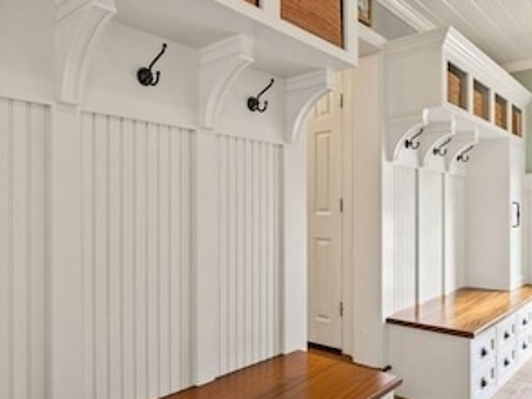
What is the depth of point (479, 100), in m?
3.512
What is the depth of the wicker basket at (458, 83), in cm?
313.5
